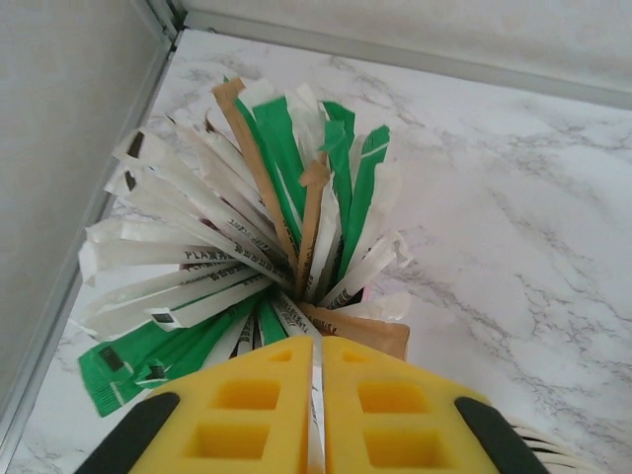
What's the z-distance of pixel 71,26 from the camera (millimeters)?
348 mm
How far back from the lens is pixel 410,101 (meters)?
0.39 m
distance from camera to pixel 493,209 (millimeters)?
357 mm
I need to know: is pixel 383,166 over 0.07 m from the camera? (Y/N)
Y
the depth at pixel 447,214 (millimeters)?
360 mm
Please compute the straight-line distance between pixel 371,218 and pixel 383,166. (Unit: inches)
1 in
